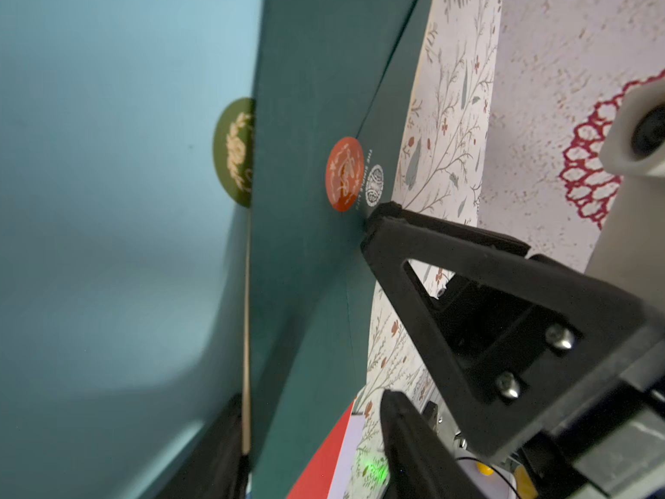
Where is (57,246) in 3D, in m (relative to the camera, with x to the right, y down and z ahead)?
(-0.051, -0.001, 0.052)

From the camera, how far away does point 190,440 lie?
3.28 inches

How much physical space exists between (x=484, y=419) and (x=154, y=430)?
0.316ft

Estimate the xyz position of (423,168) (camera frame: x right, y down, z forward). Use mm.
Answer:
(59, -50, 189)

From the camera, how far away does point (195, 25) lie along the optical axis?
61mm

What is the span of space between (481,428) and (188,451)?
9.0 cm

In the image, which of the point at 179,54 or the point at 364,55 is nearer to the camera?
the point at 179,54

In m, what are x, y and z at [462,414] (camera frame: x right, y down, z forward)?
(0.043, 0.051, 0.097)

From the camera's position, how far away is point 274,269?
3.64 inches

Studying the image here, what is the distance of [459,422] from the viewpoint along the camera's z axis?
0.098 m

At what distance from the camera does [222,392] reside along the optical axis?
0.089 meters

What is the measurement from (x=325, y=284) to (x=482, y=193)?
0.378m

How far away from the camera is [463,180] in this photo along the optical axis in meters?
0.273

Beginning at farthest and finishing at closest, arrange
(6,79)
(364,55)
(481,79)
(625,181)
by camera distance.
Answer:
(481,79)
(625,181)
(364,55)
(6,79)

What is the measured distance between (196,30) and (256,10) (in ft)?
0.056

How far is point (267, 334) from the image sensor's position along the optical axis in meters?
0.096

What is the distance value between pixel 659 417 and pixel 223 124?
0.133 m

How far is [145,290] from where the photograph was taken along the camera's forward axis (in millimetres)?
66

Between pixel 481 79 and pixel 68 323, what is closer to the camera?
pixel 68 323

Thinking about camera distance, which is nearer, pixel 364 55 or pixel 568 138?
pixel 364 55

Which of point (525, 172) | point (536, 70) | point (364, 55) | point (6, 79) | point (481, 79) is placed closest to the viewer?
point (6, 79)

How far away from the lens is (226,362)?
88mm

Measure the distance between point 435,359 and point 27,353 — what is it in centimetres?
10.5
